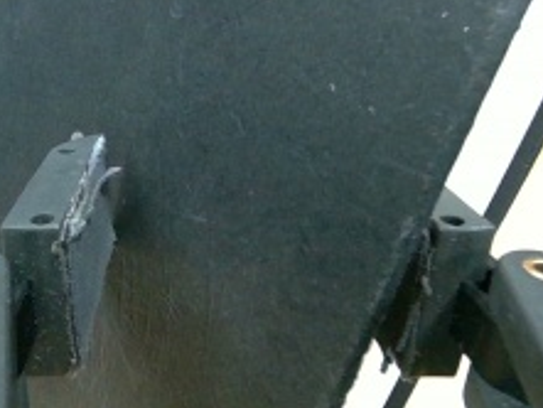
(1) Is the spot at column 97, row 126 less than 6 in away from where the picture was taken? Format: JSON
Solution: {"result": true}
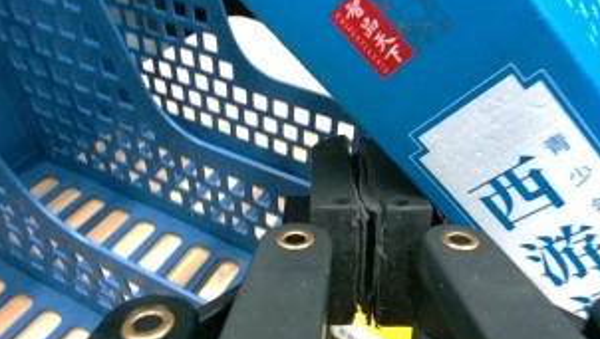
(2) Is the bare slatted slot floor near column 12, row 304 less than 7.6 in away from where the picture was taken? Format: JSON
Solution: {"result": false}
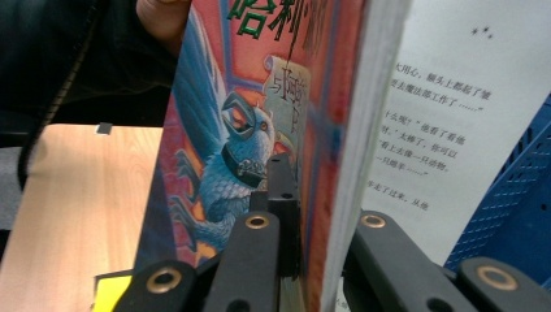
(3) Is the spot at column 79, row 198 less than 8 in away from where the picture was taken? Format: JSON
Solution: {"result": false}
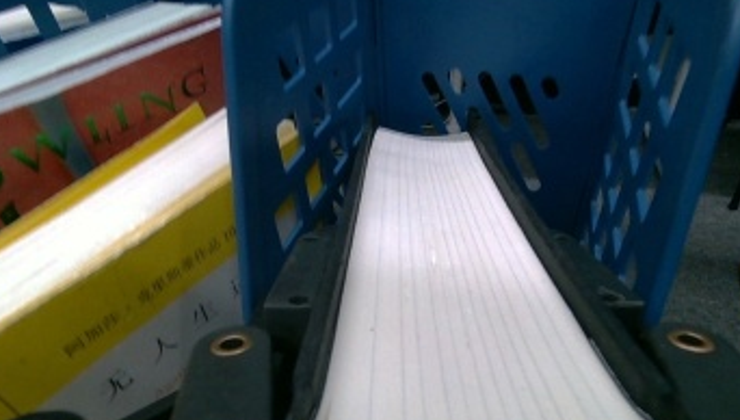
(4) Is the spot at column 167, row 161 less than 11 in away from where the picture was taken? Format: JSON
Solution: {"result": true}
